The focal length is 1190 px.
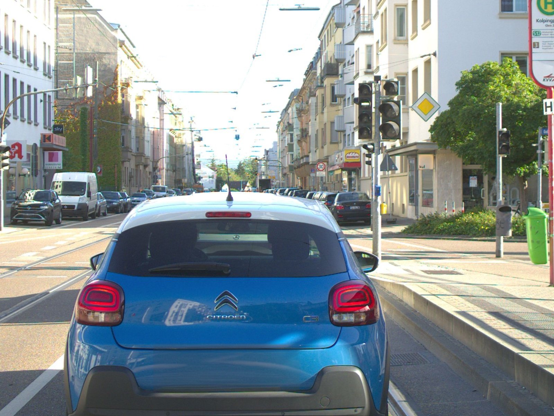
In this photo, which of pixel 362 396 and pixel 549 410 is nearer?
pixel 362 396

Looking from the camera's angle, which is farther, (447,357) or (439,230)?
(439,230)

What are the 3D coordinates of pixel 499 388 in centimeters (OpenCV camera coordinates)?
(158, 127, 845)

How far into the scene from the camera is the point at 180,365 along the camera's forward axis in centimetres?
563

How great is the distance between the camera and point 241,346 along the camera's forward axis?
5.79 m

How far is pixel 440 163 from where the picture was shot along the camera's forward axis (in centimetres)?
4864

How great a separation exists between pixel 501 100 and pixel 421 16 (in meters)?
18.2

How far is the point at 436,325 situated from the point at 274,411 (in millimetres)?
6704

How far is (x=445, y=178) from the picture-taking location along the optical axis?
4909 centimetres

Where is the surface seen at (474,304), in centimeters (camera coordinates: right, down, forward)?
(204, 100, 1229)

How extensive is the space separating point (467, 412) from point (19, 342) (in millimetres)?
5242

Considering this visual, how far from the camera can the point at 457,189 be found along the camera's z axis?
1899 inches

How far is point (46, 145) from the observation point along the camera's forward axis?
5952 centimetres

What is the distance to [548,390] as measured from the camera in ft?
25.5

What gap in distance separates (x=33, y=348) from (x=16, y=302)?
4970 millimetres

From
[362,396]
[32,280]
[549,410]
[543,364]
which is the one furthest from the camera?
[32,280]

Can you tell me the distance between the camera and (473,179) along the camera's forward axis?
59673 millimetres

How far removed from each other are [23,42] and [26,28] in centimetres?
185

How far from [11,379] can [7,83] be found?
50.2m

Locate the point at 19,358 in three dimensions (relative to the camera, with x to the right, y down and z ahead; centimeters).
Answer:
(-230, 134, 1058)

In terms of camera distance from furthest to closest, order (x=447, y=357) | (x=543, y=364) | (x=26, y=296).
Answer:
(x=26, y=296)
(x=447, y=357)
(x=543, y=364)

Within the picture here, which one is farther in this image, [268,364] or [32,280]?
[32,280]

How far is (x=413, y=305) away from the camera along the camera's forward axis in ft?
46.6
